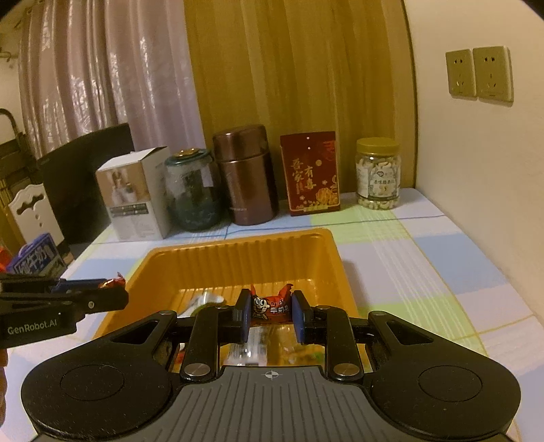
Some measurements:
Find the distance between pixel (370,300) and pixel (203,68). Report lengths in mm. 546 millimetres
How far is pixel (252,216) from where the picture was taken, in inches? 20.2 inches
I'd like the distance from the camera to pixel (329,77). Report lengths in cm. 46.0 centimetres
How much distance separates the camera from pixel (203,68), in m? 0.455 metres
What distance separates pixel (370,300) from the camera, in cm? 29.7 centimetres
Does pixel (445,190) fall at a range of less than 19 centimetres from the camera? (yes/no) no
